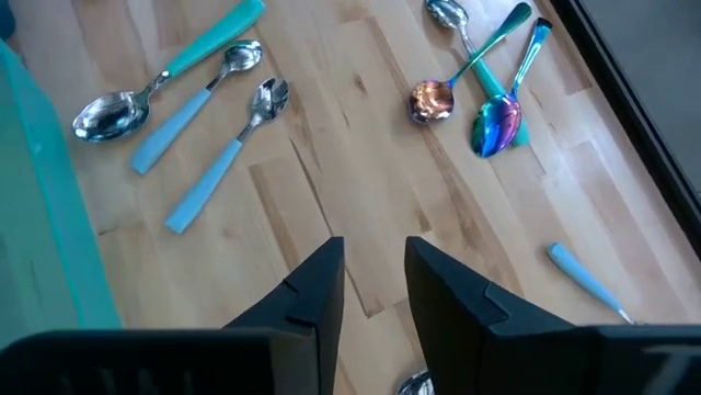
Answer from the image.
Would the teal-green handle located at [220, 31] sit on the left once the photo is rotated through 180 degrees?
=> No
If this image were displayed mirrored, would the teal-green handle show up on the right or left half?
=> Right
